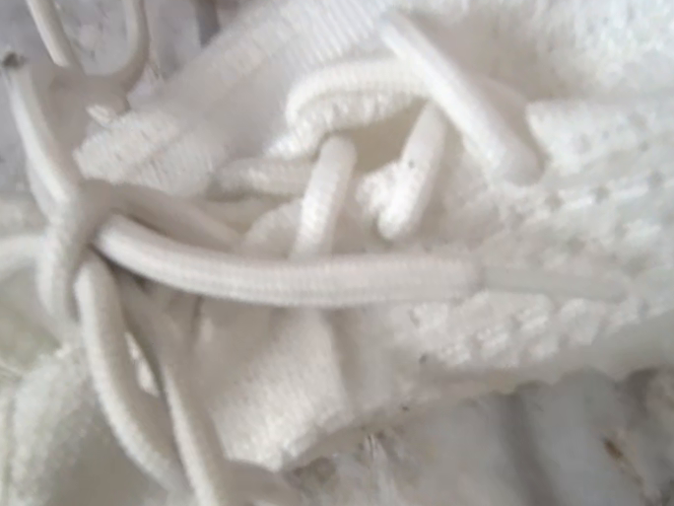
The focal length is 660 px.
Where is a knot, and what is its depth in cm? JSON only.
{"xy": [91, 200], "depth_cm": 7.9}
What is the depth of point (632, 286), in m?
0.088
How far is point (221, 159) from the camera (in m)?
0.101
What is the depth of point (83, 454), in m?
0.092
